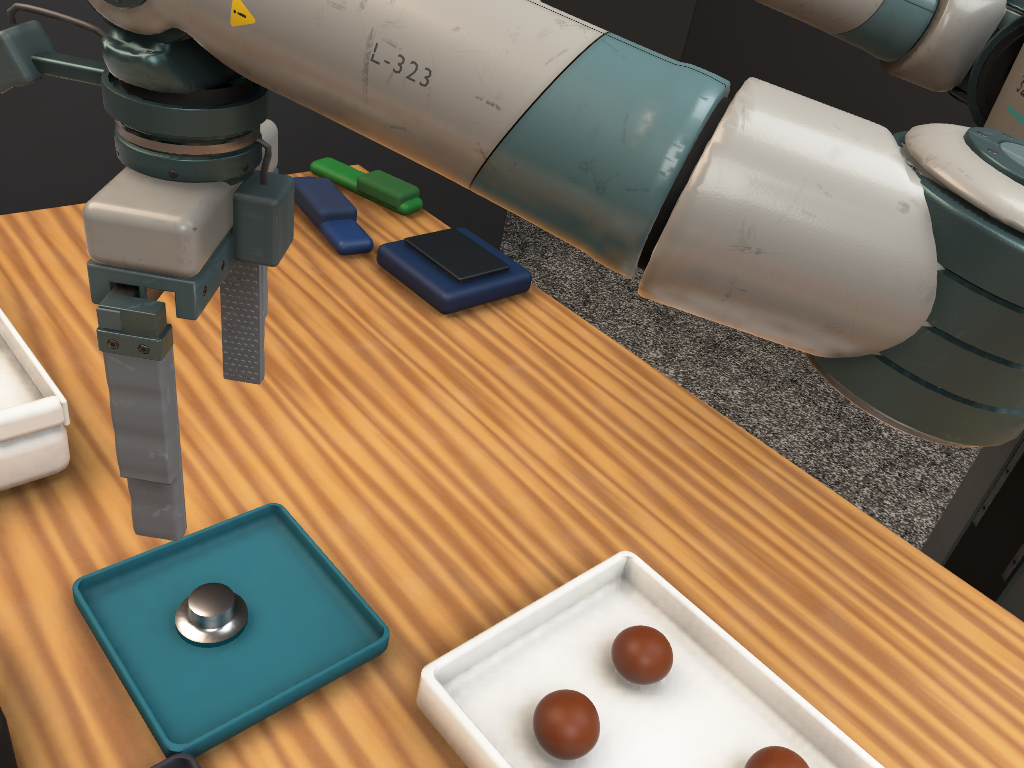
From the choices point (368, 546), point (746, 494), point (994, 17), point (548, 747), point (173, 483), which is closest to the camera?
point (173, 483)

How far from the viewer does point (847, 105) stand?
244.6cm

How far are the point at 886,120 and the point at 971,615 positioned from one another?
1.944m

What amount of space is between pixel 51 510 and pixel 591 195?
556 mm

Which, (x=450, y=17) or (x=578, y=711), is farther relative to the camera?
(x=578, y=711)

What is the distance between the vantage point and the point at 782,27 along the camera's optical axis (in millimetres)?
2523

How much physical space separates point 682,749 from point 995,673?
29.7 centimetres

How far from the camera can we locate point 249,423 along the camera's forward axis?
0.805 metres

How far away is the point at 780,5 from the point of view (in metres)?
0.923

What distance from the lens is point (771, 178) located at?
0.954 feet

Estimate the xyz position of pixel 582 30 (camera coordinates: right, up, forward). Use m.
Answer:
(0.025, 0.124, 0.314)

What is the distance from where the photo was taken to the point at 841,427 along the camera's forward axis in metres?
2.352

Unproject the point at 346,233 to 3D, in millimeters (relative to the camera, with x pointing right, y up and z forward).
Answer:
(-202, 184, 1094)

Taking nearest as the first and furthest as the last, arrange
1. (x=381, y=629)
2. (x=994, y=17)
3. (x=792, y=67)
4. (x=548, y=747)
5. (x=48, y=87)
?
1. (x=548, y=747)
2. (x=381, y=629)
3. (x=994, y=17)
4. (x=48, y=87)
5. (x=792, y=67)

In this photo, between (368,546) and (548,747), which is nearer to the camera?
(548,747)

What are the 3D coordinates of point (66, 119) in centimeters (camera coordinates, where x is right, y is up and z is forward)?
(-80.0, 47.5, 160.7)

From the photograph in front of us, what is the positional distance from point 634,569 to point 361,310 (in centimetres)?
45.7

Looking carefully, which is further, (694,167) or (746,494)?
(746,494)

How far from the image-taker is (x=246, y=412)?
817mm

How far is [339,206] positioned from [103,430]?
0.461 meters

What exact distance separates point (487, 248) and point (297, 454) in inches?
16.91

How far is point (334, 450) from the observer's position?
796mm

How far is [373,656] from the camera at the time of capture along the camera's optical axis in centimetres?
61.7
